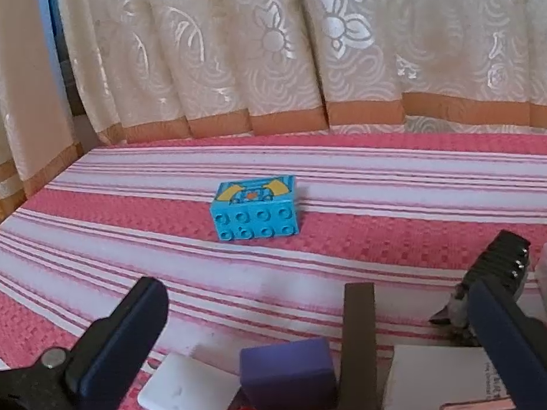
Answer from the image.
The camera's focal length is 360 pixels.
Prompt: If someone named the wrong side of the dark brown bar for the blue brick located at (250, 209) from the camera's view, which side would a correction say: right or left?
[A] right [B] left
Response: [B]

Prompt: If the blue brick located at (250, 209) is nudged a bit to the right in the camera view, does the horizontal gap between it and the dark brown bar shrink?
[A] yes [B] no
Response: [A]

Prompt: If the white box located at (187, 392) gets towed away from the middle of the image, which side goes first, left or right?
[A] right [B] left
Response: [B]

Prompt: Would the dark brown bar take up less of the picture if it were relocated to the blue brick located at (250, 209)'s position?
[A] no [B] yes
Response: [B]

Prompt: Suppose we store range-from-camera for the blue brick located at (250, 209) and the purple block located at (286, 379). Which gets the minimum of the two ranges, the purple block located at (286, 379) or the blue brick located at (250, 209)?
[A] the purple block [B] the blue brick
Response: [A]

